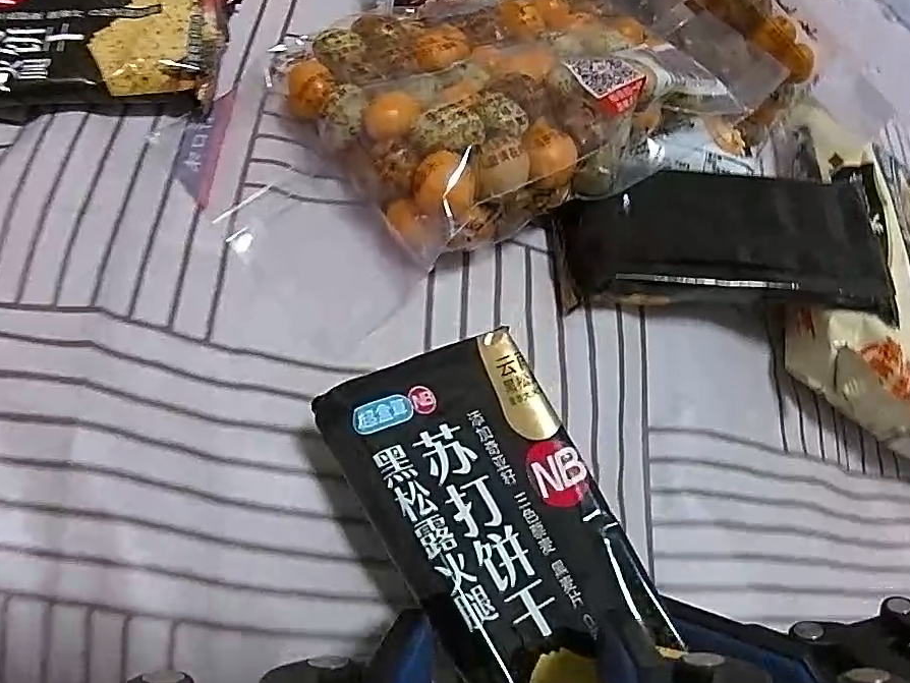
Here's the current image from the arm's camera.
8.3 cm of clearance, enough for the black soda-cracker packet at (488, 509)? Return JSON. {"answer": true}
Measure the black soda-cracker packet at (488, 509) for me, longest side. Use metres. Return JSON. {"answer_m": 0.070}
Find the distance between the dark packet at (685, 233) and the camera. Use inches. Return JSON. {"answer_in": 9.3}
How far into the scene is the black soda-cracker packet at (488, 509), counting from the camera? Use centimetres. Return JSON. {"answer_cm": 16.0}
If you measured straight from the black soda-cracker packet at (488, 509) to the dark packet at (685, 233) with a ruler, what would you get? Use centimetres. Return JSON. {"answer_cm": 12.8}
